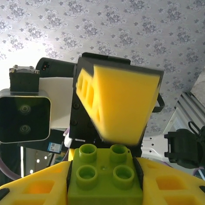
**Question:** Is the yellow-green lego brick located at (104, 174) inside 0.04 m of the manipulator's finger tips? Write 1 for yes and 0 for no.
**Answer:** 1

